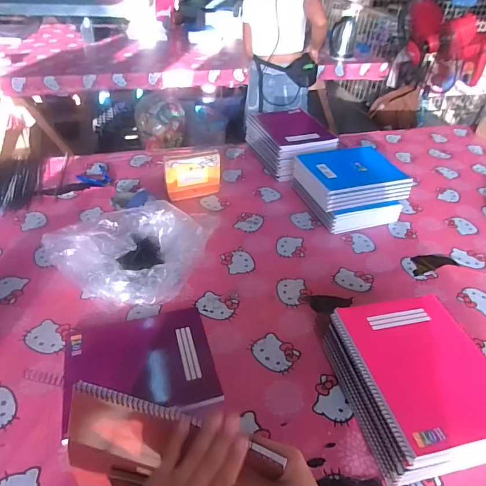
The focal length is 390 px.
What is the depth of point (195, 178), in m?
1.078
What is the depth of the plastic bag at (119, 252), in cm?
86.8
